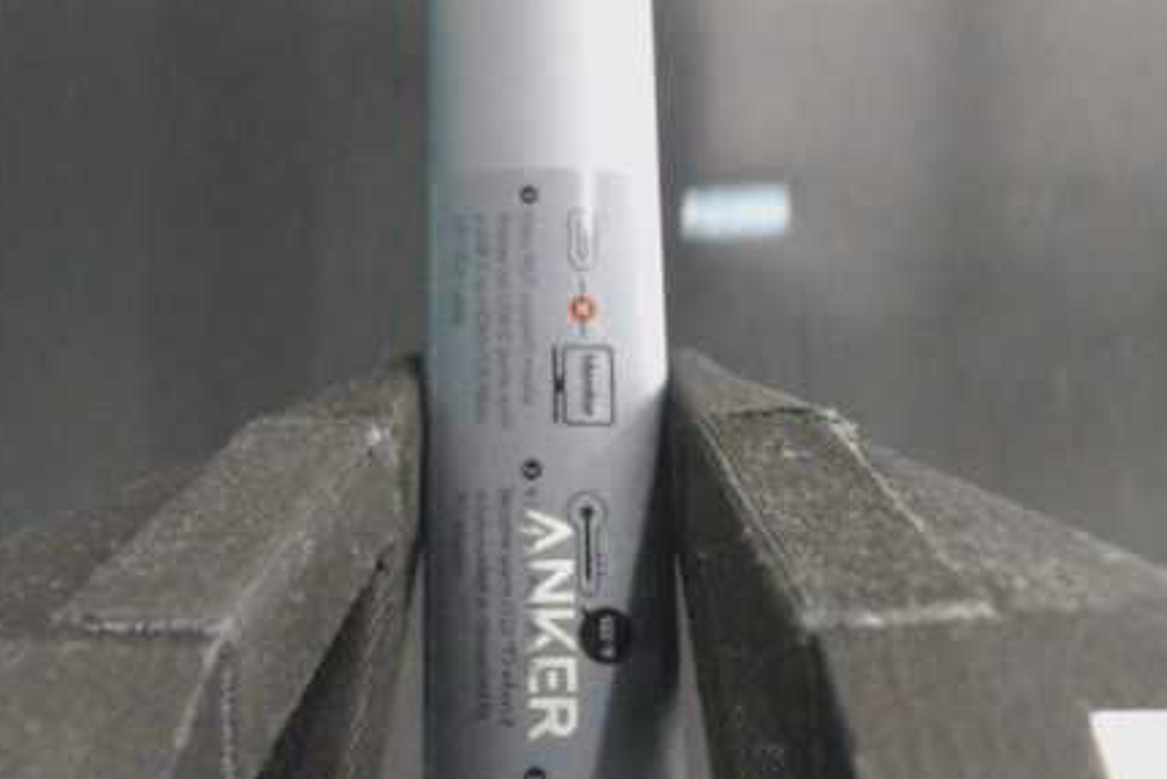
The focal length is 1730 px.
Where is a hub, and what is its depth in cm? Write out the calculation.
Location: (549, 449)
Edges: (428, 438), (661, 431)
Apparent size = √((661 - 428)² + (438 - 431)²) = 233 px
True size ≈ 2.0 cm
Distance = focal length × true size / apparent size = 1730 × 2.0 / 233 = 14.8 cm
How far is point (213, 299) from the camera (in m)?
0.289
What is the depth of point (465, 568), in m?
0.144
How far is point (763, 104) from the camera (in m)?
0.294
